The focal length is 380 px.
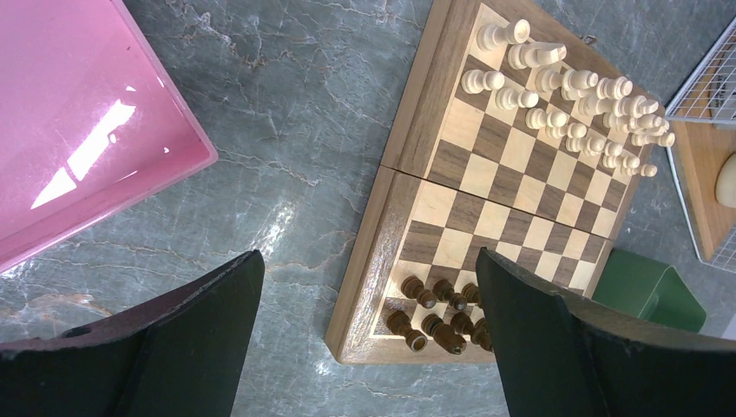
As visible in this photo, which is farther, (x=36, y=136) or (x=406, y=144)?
(x=406, y=144)

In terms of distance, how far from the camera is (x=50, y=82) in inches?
6.77

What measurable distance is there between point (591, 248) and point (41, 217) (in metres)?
0.431

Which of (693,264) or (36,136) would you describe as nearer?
(36,136)

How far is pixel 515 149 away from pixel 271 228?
0.630 ft

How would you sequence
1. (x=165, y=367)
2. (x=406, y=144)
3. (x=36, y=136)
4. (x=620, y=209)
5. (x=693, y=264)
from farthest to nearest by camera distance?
(x=693, y=264), (x=620, y=209), (x=406, y=144), (x=36, y=136), (x=165, y=367)

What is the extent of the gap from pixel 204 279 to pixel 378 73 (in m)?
0.187

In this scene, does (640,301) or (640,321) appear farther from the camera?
(640,301)

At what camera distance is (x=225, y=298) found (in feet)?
0.359

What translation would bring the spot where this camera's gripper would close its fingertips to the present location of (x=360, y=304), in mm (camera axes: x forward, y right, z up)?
(111, -7, -47)

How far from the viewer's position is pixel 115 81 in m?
0.183

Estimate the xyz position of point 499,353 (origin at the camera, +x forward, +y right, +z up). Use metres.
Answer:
(0.123, 0.041, -0.047)

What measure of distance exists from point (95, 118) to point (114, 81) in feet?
0.068

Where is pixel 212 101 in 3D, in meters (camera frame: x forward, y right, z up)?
(0.209, -0.090, 0.060)

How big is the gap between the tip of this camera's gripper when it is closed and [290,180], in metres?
0.111

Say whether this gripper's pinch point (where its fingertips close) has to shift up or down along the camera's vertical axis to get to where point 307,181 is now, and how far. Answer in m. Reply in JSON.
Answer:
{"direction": "up", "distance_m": 0.037}

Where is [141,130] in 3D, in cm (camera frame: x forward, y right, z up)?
(19.4, -12.1, 4.1)

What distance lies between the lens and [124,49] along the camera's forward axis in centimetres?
18.1

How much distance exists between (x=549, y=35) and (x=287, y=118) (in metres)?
0.203

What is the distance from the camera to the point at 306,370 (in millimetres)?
284

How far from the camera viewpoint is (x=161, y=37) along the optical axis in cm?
19.0

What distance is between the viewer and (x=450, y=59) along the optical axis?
9.60 inches

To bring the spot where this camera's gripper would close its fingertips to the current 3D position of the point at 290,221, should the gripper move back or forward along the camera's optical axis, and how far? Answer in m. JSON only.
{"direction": "forward", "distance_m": 0.098}

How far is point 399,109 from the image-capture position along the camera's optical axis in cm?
26.0

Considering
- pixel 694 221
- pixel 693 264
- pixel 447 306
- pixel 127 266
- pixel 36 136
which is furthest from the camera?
pixel 693 264

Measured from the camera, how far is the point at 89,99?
0.180m
